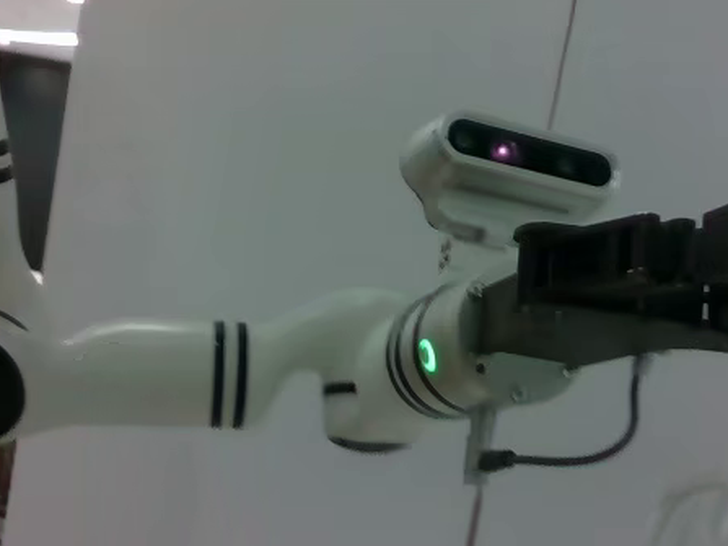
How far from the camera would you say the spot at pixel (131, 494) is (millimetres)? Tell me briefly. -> Roughly 750 mm from the viewpoint.
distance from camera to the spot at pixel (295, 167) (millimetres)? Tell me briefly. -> 737 mm from the camera.
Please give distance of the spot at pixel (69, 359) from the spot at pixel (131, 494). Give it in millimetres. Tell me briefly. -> About 263 mm, straight-line.
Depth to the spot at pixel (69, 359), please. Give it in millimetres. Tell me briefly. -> 518 mm from the camera.
